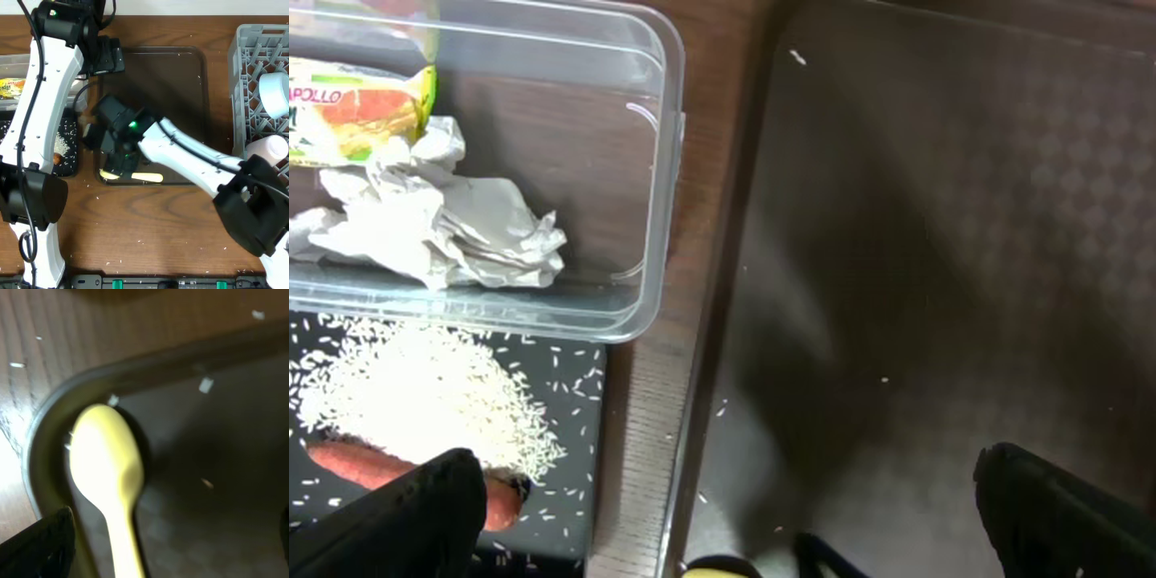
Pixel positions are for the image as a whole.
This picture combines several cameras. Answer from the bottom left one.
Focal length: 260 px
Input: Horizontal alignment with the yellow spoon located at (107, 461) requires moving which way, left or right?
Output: left
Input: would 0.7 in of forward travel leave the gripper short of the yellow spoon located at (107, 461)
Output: Yes
